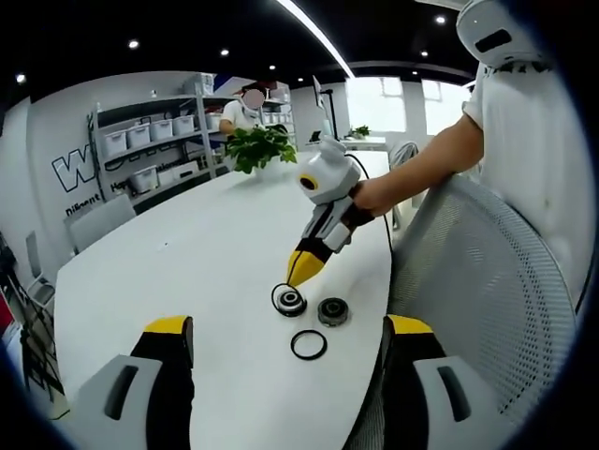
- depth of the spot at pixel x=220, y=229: 22.1 inches
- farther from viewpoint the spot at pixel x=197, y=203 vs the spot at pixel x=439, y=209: The spot at pixel x=197, y=203
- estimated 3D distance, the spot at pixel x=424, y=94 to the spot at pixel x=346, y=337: 234.1 inches
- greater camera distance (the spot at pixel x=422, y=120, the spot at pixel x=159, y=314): The spot at pixel x=422, y=120
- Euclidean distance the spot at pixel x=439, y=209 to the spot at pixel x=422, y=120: 218.2 inches
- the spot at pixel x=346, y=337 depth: 8.8 inches
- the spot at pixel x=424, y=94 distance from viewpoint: 137.8 inches
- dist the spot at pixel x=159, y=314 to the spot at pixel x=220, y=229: 12.9 inches
